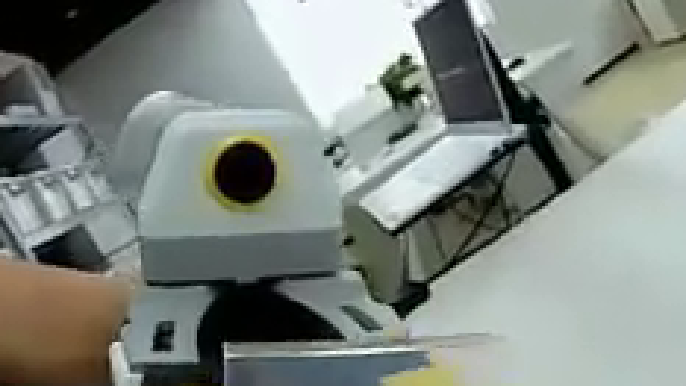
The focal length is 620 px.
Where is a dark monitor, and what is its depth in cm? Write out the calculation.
Position in the image: (454, 51)
Opposite edges: (440, 0), (477, 121)
Size in pixels = √((477 - 440)² + (121 - 0)²) = 127 px
Real size ≈ 22.3 cm
Depth = focal length · real size / size in pixels = 620 · 22.3 / 127 = 108.9 cm
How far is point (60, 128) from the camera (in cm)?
317.4
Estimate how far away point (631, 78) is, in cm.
414.1
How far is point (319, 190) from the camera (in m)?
0.23
